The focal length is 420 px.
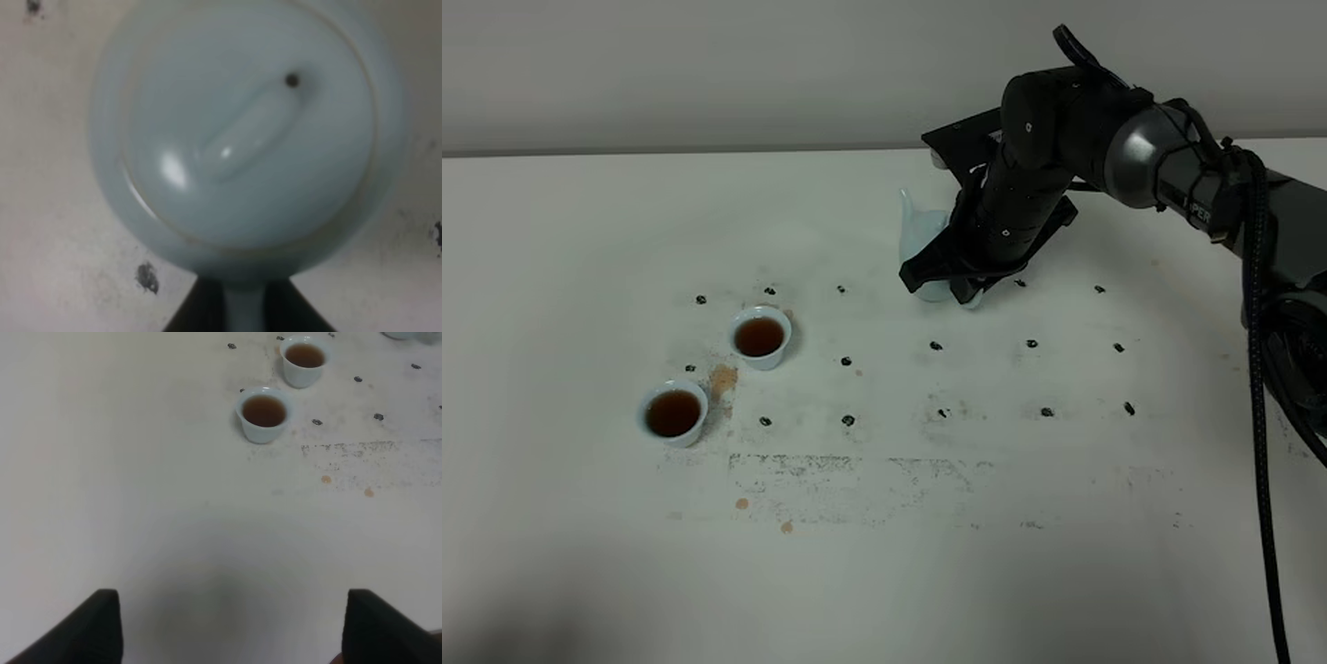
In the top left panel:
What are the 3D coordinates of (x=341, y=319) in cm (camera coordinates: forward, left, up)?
(16.1, -4.5, -5.8)

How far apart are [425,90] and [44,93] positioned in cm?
14.0

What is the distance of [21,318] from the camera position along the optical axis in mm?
176

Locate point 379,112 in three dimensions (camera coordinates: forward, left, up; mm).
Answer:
(147, -54, 19)

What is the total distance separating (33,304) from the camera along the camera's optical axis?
0.17 meters

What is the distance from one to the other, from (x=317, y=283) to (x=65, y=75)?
4.89 inches

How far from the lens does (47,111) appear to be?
16.5cm

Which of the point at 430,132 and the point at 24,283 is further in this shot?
the point at 24,283

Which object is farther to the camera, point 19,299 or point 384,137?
point 19,299

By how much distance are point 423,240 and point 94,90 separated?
133mm

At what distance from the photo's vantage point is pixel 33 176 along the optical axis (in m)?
0.17

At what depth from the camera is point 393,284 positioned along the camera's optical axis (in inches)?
6.19

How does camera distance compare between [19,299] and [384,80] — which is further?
[19,299]

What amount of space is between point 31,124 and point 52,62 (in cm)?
2.6

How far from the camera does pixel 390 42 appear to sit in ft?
0.48

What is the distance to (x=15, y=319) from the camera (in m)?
0.18

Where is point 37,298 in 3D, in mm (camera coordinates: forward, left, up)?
(174, 76, -53)

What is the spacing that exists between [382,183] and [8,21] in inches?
5.99

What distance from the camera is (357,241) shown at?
0.515 ft

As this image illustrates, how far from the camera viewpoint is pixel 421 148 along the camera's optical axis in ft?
0.49

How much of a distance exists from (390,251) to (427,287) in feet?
0.06
